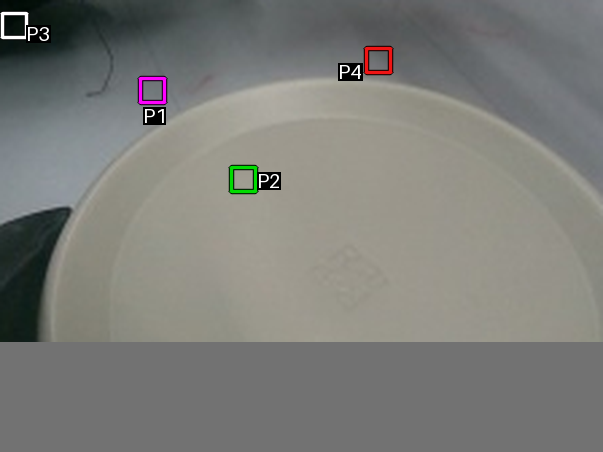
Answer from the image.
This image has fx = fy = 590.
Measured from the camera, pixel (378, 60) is 208 mm away.
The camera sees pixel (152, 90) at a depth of 198 mm.
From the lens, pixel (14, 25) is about 220 mm away.
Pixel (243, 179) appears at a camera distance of 83 mm.
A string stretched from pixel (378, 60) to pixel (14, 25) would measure 137 mm.
